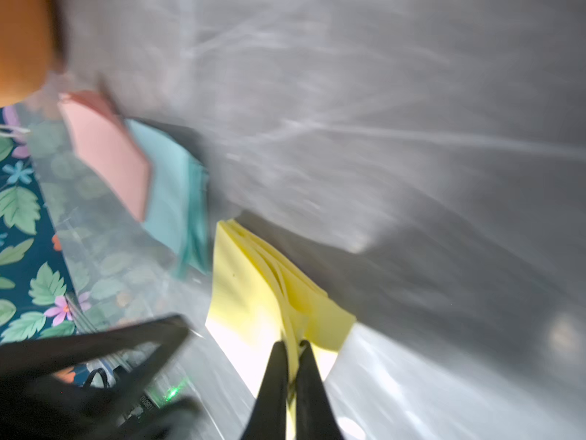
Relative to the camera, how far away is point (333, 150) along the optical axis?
0.086 m

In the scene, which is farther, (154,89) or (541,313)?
(154,89)

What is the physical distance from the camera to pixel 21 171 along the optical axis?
1.285 ft

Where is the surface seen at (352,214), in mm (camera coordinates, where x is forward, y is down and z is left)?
(89, -2, -21)

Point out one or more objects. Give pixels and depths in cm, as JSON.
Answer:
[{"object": "yellow sheets", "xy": [246, 290], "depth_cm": 11.8}]

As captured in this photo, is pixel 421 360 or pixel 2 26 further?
pixel 2 26

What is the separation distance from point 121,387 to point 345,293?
4.28 inches

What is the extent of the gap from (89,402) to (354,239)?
0.131 m

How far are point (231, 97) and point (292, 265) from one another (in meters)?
0.072

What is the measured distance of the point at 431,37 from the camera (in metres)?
0.064

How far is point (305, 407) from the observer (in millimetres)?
65

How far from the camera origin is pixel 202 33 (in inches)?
4.02

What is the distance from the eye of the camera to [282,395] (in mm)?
70

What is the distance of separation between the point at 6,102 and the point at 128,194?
0.356 feet

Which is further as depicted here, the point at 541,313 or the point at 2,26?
the point at 2,26

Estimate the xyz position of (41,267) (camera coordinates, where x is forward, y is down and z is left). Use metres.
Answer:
(0.438, 0.080, 0.462)

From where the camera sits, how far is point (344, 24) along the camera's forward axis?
0.073 metres

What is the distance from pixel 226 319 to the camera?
139mm
